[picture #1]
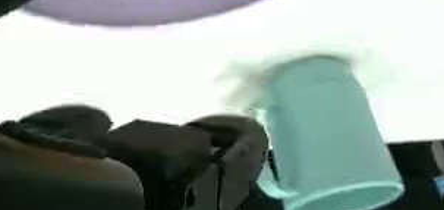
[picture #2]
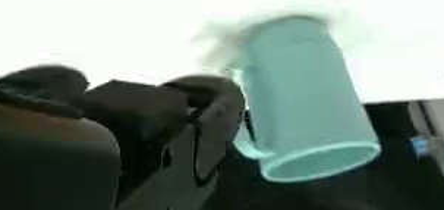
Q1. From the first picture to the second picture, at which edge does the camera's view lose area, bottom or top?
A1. top

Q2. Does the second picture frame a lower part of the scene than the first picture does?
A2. yes

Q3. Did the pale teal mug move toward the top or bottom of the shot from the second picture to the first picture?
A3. bottom

